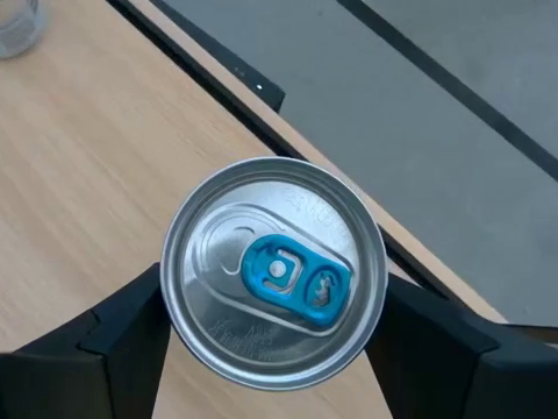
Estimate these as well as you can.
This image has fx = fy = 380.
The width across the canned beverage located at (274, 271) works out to 5.3 centimeters.
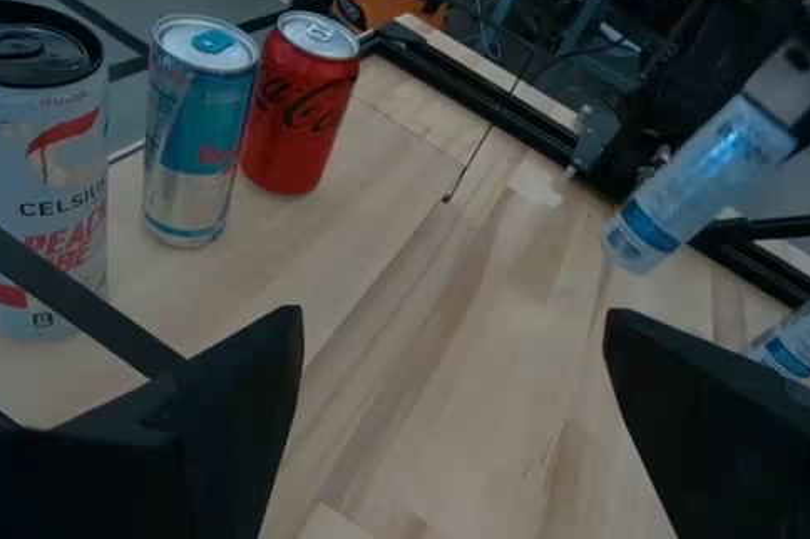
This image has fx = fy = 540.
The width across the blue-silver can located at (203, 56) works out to 4.9 centimeters.
